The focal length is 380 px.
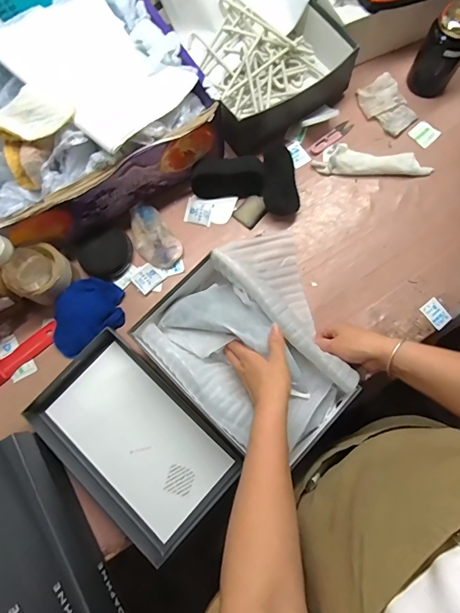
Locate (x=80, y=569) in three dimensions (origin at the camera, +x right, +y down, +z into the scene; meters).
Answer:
(-0.193, 0.341, 0.508)

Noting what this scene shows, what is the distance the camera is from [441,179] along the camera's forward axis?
2.220ft

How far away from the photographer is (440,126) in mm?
703

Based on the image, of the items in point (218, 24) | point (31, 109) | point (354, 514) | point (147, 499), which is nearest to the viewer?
point (354, 514)

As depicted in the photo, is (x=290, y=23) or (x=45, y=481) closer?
(x=45, y=481)

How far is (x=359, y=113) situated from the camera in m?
0.714

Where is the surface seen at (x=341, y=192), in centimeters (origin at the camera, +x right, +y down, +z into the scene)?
(20.6, -21.0, 69.2)

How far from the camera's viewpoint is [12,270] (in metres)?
0.596

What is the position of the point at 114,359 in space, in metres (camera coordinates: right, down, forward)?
(-0.187, 0.086, 0.627)

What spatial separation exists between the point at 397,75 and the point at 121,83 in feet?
1.811

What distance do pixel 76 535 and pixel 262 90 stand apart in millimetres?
785

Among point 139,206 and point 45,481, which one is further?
point 139,206

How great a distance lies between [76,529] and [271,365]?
35.9 centimetres

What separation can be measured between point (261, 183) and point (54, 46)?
0.370m

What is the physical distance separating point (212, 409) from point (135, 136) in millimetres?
405

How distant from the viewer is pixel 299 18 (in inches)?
27.69

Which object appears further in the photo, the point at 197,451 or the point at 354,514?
the point at 197,451

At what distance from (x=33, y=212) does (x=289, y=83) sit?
1.701 ft

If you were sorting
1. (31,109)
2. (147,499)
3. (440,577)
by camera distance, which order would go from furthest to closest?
(147,499)
(31,109)
(440,577)

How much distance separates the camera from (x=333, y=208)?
0.676 m

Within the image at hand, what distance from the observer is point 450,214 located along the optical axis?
26.40 inches

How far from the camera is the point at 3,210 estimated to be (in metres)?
0.543

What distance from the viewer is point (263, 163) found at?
2.139 feet
